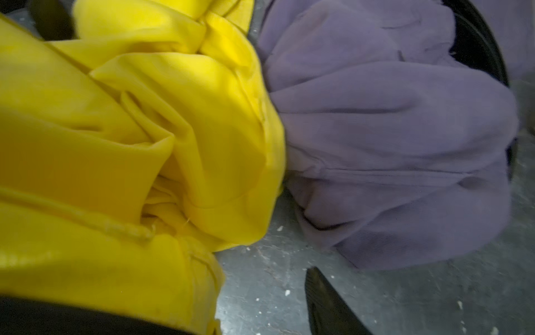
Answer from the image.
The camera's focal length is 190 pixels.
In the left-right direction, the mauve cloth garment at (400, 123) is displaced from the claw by 10.0 cm to the right.
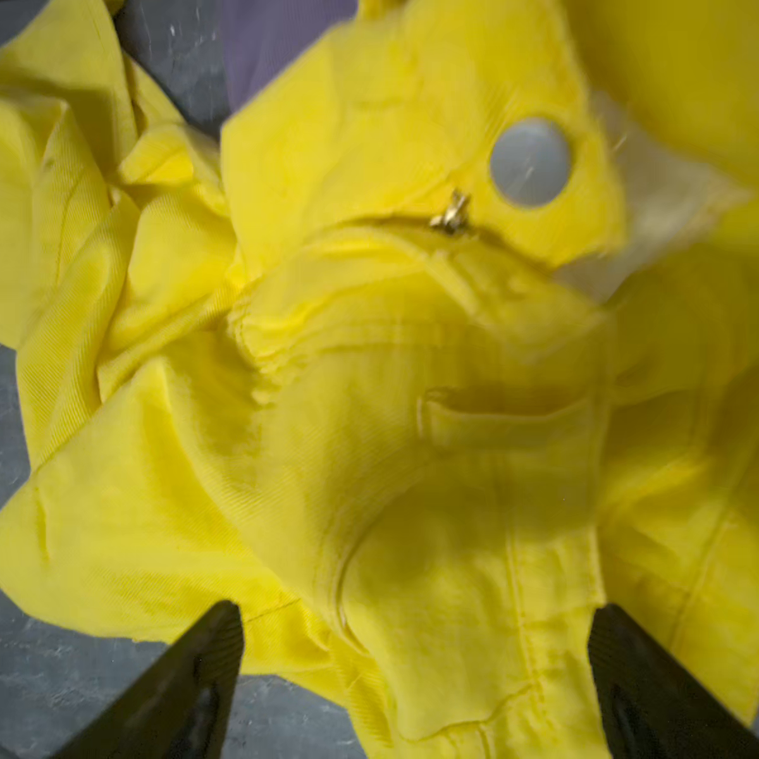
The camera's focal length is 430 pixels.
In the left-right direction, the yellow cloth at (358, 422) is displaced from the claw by 2.2 cm to the left.
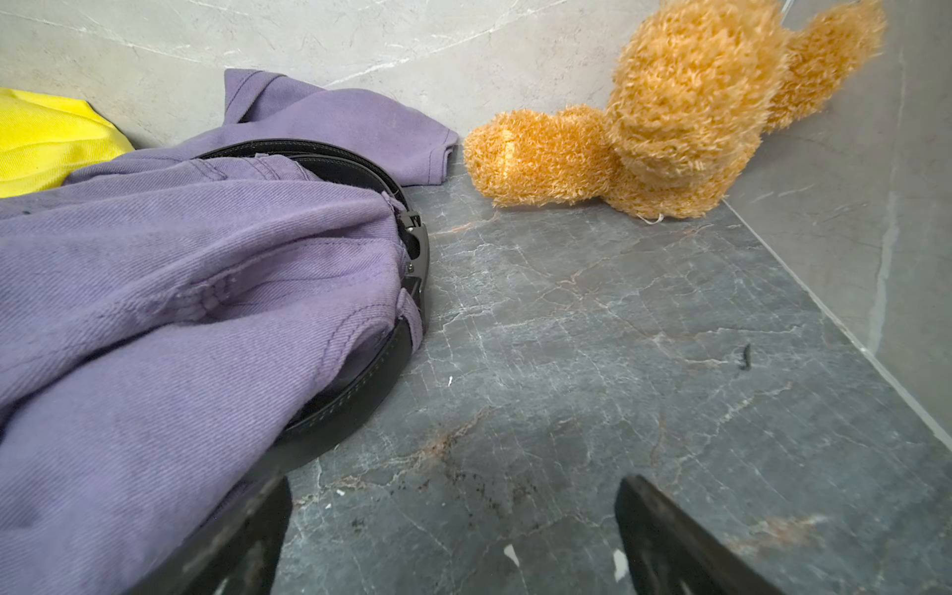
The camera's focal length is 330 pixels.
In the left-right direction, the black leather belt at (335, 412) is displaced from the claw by 5.9 cm to the left.
